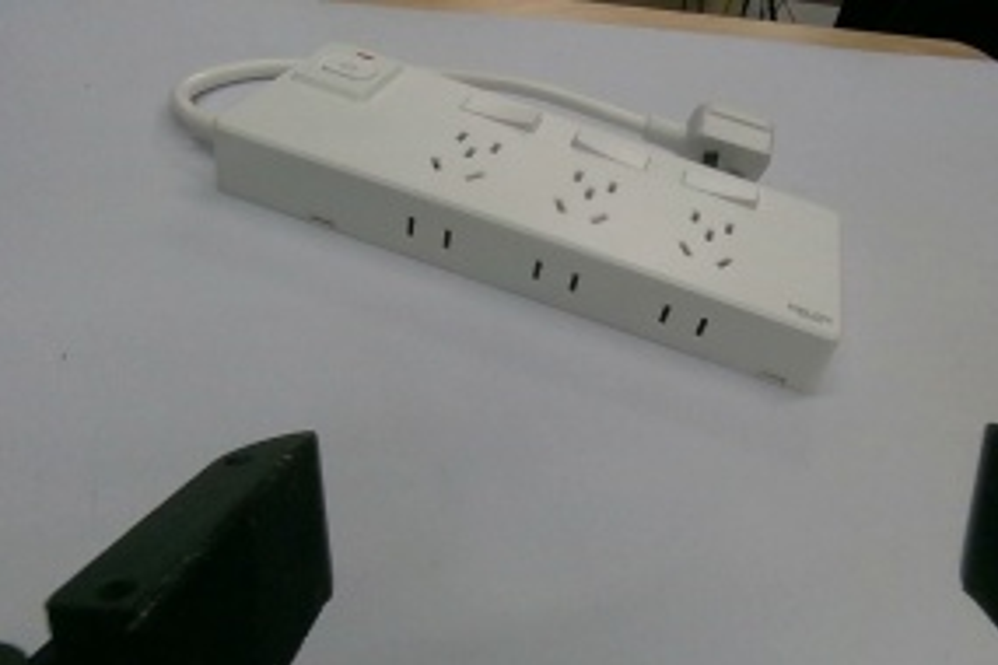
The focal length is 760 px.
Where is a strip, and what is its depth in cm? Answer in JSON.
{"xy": [527, 211], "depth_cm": 24.7}
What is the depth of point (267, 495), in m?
0.08
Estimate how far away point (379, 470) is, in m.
0.19
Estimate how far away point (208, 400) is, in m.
0.20
